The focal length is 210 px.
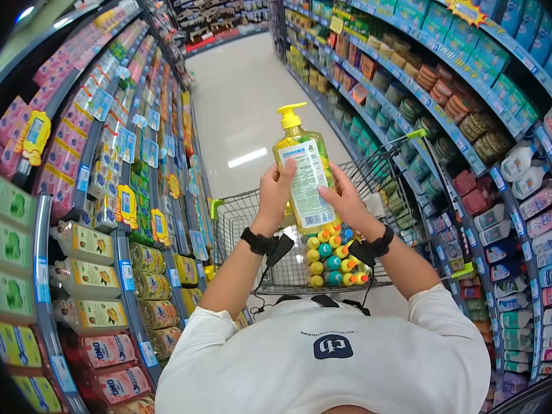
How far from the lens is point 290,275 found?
1.77 metres

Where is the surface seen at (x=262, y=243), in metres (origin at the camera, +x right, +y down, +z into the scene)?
(-0.026, 0.068, 0.394)

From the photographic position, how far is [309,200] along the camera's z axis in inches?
14.79

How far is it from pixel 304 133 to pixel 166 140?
1.26 m

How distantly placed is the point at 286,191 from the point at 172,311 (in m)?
0.69

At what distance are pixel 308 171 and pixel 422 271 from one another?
1.006 ft

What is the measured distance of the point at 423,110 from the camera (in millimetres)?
846

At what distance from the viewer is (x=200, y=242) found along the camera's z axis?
1248 millimetres

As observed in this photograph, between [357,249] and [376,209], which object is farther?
[376,209]

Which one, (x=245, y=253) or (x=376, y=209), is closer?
(x=245, y=253)

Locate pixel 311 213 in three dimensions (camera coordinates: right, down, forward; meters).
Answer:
(0.064, 0.012, 0.384)

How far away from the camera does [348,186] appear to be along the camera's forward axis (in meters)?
0.38

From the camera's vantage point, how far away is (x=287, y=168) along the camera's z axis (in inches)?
14.13

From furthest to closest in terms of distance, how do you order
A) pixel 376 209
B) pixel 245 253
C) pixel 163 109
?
pixel 163 109, pixel 376 209, pixel 245 253

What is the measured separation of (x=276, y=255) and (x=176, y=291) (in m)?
0.61

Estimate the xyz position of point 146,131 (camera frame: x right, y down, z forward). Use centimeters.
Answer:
(-75.9, -43.5, 101.2)

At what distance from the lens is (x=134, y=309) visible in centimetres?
48.2

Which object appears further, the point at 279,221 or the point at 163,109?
the point at 163,109

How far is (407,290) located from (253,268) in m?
0.33

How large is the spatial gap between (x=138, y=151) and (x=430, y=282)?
1.26 metres

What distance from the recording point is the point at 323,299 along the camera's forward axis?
53.4 centimetres

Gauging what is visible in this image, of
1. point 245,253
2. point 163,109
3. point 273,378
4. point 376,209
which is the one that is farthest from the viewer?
point 163,109

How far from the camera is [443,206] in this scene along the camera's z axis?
947mm
